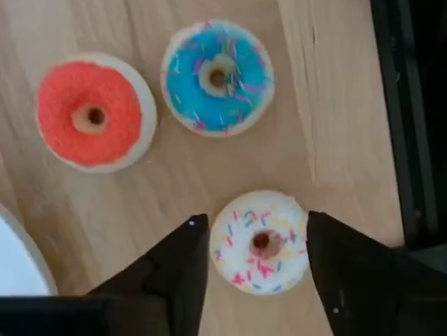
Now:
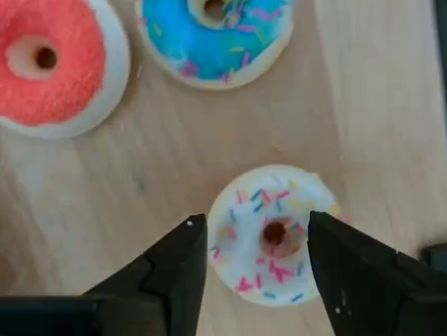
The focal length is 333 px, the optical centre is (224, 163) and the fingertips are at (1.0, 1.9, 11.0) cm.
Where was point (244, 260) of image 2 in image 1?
[239, 261]
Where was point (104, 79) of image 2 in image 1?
[140, 133]
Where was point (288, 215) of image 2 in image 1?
[271, 228]
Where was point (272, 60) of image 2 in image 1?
[259, 116]
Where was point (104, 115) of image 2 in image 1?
[137, 156]
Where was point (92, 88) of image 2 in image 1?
[131, 140]
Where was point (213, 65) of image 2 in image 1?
[217, 122]
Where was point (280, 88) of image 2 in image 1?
[266, 133]
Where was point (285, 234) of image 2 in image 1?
[269, 241]
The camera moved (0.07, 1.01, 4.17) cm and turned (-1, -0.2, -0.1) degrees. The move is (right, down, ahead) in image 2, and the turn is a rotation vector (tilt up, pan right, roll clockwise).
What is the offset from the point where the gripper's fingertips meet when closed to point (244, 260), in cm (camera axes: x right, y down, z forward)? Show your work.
Match in image 1: (239, 261)
Lens distortion: small
Corrected for the turn = (239, 261) rotated by (1, 0.2, 0.1) degrees = (240, 255)
Disparity in y = 255 - 260 = -5 px, too small to triangulate
Depth by eye ~ 11.4 cm
Right of the camera = (x - centre x) * depth / focal length = (244 - 224) * 11.4 / 333 = 0.7 cm
Down from the camera = (y - centre y) * depth / focal length = (260 - 163) * 11.4 / 333 = 3.3 cm
From the fingertips = (right, down, depth) - fingertips = (0.7, 3.3, 11.4) - (1.0, 1.9, 11.0) = (-0.3, 1.4, 0.4) cm
If I closed now, would that point be between the fingertips? maybe
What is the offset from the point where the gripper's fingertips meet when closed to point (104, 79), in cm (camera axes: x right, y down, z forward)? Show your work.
Match in image 1: (140, 133)
Lens distortion: small
Corrected for the turn = (140, 133) rotated by (1, 0.2, 0.1) degrees = (141, 127)
Disparity in y = 127 - 79 = 48 px
Pixels from centre = 127 - 163 = -36 px
Depth = (focal length * move down - pixels from centre * move ahead) / disparity = (333 * 1.01 - (-36) * 4.17) / 48 = (336.33 - (-150.12)) / 48 = 486.45 / 48 = 10.1 cm
Right of the camera = (x - centre x) * depth / focal length = (104 - 224) * 10.1 / 333 = -3.6 cm
Down from the camera = (y - centre y) * depth / focal length = (79 - 163) * 10.1 / 333 = -2.5 cm
From the fingertips = (right, down, depth) - fingertips = (-3.6, -2.5, 10.1) - (1.0, 1.9, 11.0) = (-4.6, -4.4, -0.9) cm
If I closed now, would that point be between the fingertips? no
